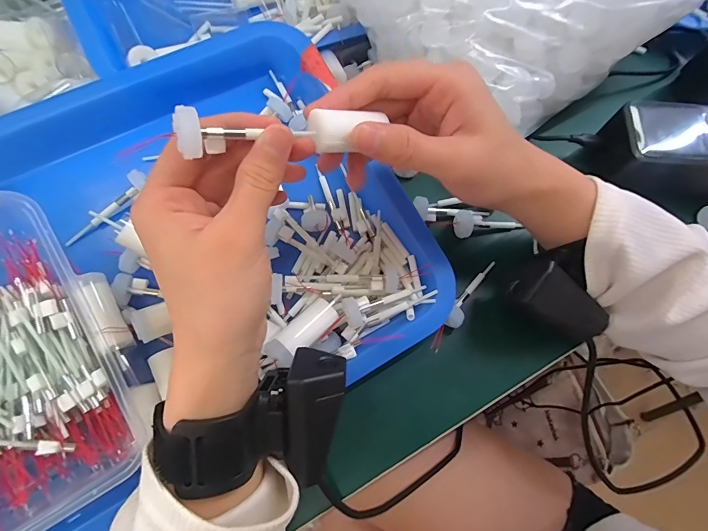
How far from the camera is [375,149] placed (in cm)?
18.5

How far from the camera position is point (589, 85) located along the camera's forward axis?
11.81 inches

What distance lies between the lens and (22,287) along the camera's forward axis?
0.215 metres

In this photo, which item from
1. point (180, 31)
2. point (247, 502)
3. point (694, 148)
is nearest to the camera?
point (247, 502)

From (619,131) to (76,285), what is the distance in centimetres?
38.8

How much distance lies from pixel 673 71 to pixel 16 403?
22.20 inches

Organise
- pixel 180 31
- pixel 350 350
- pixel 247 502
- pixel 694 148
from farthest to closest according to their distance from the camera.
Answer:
pixel 180 31 > pixel 694 148 > pixel 350 350 > pixel 247 502

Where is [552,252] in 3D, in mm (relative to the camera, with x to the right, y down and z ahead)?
(127, -9, 238)

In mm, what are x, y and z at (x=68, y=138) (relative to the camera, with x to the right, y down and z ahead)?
(-210, -94, 274)

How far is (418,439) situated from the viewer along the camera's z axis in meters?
0.251

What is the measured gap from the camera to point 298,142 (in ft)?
0.576

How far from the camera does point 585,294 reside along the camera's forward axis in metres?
0.235

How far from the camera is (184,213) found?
0.543ft

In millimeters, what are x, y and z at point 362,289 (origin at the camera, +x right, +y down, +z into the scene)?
(6, 17, 260)

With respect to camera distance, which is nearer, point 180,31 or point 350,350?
point 350,350

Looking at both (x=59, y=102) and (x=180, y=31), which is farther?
(x=180, y=31)

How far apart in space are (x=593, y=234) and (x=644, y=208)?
33 millimetres

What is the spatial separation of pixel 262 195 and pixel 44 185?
220mm

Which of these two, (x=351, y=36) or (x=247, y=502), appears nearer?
(x=247, y=502)

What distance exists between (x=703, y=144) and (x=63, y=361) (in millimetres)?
436

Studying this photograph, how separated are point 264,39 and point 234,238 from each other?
0.676 ft

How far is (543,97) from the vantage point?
286mm

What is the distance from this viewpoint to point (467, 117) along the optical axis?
0.189m
